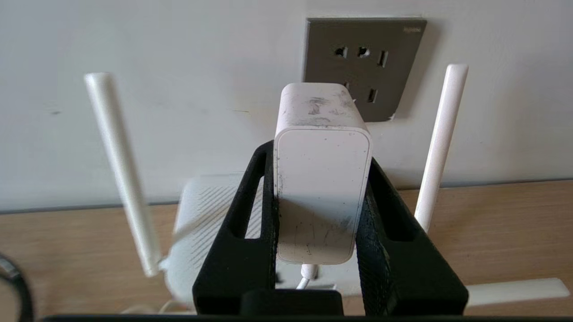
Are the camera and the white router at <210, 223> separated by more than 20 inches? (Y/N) N
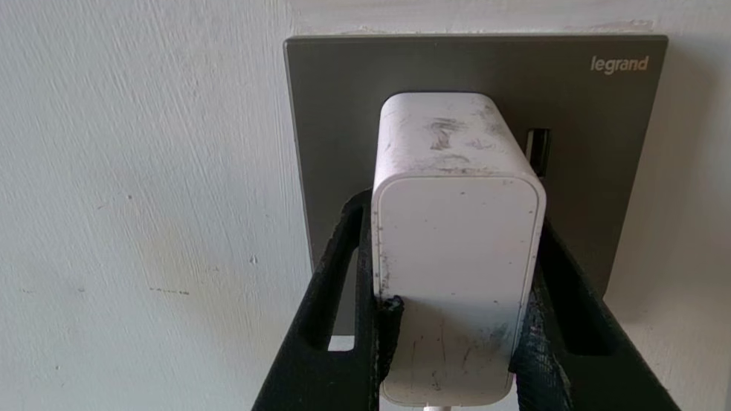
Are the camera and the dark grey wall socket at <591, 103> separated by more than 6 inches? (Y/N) N
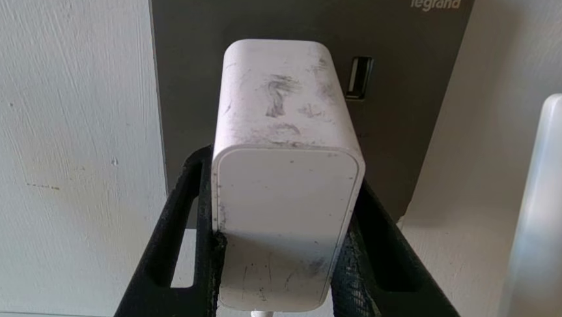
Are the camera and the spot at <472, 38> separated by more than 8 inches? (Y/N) N
